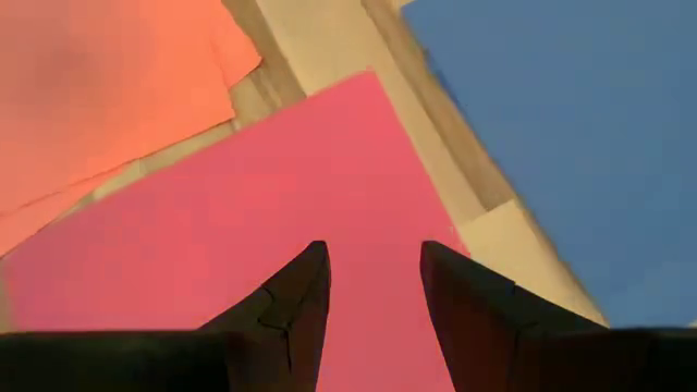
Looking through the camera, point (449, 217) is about 0.234 m away.
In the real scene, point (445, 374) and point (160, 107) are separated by 0.278 m, point to point.
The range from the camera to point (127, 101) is 0.274 m.
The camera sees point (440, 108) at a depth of 0.247 m.
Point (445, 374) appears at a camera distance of 0.219 m.
